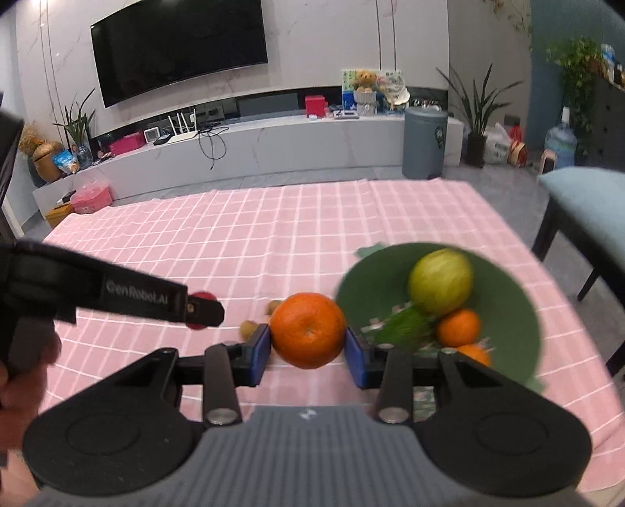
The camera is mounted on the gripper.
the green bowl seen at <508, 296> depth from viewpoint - 25 cm
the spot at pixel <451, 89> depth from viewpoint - 156 cm
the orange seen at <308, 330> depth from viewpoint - 13 cm
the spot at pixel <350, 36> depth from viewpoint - 140 cm
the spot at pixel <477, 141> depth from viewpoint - 160 cm
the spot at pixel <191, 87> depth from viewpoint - 157 cm
